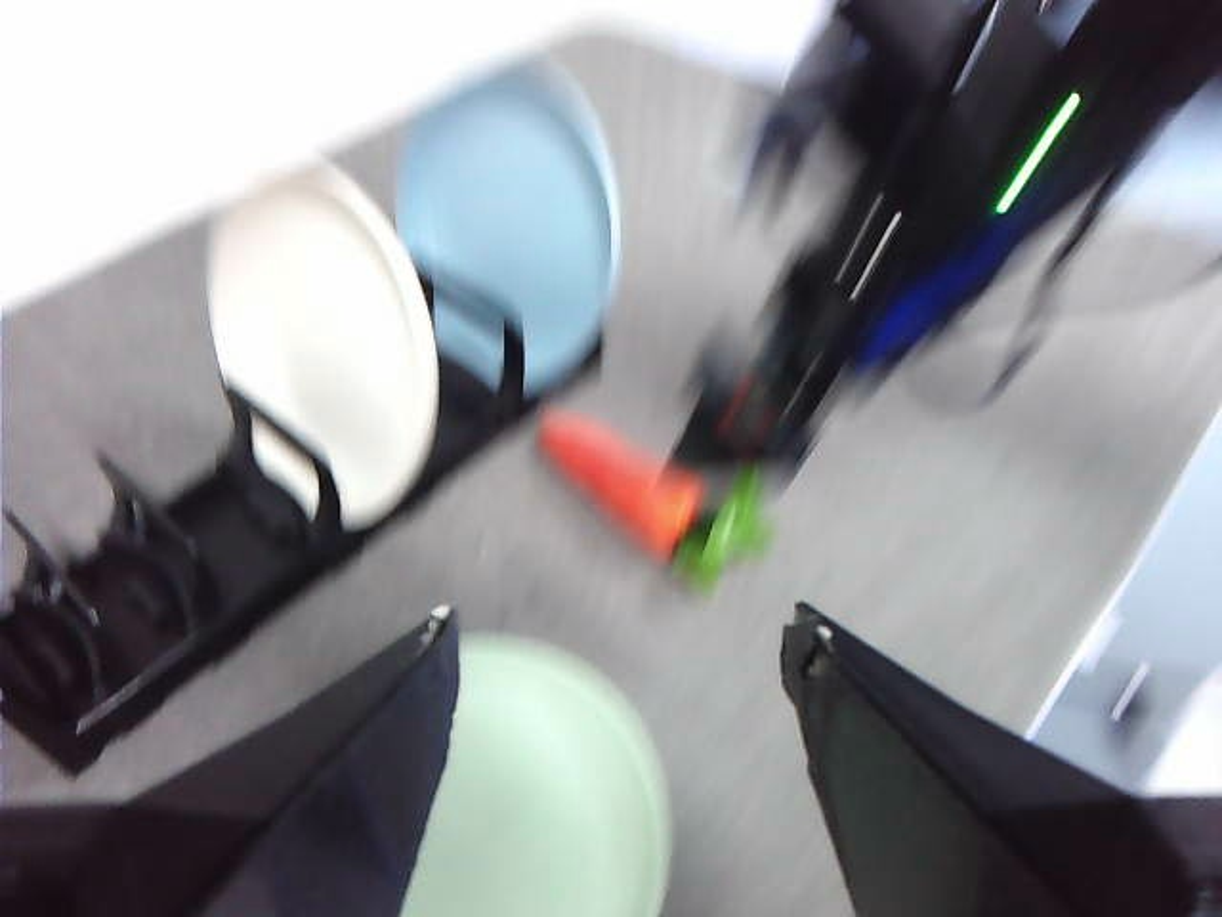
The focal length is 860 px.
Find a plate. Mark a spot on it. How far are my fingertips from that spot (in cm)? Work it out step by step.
Where the fingertips would meet: at (624, 634), depth ≈ 13.3 cm
Plate: at (316, 297), depth ≈ 52.5 cm
Ahead = object depth - fingertip depth = 52.5 - 13.3 = 39.2 cm
Right of the fingertips ≈ -18.7 cm
Down from the fingertips ≈ -12.5 cm
Straight-line distance = √(ahead² + right² + down²) = √(39.2² + (-18.7)² + (-12.5)²) = 45.2 cm
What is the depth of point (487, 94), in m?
0.57
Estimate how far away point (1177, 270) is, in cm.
70.5
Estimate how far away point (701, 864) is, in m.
0.41
